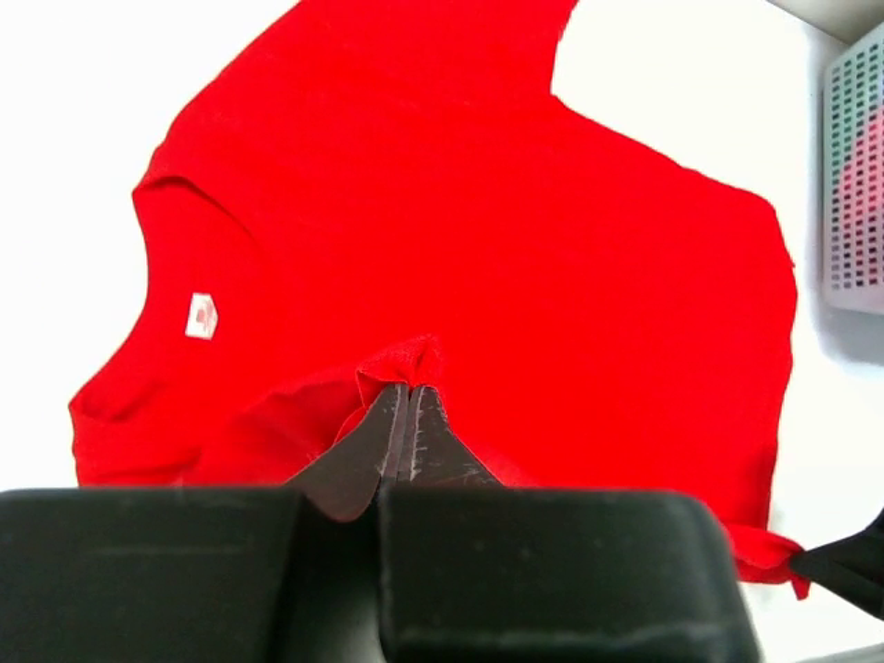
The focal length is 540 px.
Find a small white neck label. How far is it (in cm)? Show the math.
Location: (200, 314)
Edge pixels: (199, 337), (206, 295)
Apparent span = sqrt((206 - 199)^2 + (337 - 295)^2) = 43 px
Real span: about 2.6 cm
Depth = focal length * real span / apparent span = 540 * 2.6 / 43 = 32.7 cm
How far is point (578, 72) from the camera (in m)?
0.460
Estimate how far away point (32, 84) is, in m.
0.298
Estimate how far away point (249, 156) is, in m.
0.343
